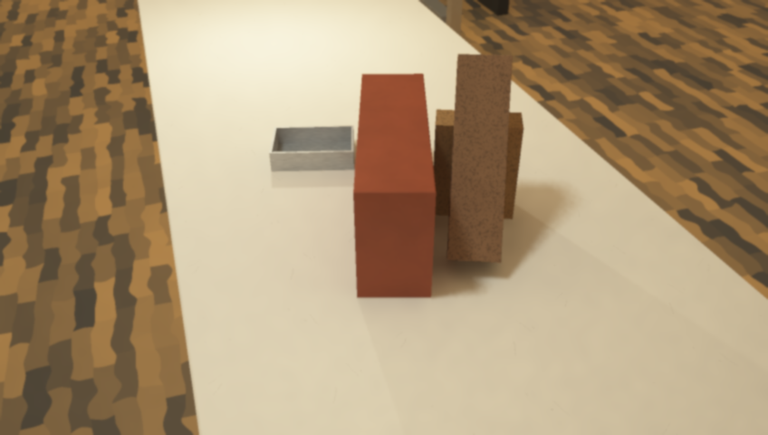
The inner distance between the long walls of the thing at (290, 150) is 0.064 m.
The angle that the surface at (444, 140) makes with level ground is 90 deg.
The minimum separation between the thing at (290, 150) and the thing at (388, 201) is 0.012 m.
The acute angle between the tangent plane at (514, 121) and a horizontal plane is 0 deg.
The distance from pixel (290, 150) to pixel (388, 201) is 0.332 m.
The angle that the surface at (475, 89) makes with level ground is 57 deg.
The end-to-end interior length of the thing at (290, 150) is 0.099 m.
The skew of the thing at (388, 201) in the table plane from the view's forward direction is 0 deg.
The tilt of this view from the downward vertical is 55 deg.
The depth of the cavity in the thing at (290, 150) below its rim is 0.024 m.
